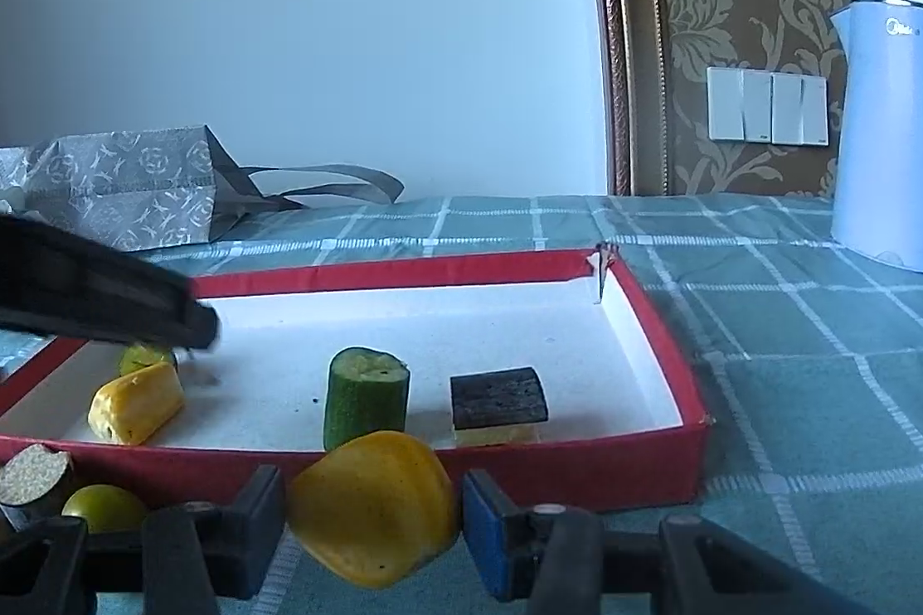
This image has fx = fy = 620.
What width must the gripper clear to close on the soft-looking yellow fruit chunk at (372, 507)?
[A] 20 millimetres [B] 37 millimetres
B
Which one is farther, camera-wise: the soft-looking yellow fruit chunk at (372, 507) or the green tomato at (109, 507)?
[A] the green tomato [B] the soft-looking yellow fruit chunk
A
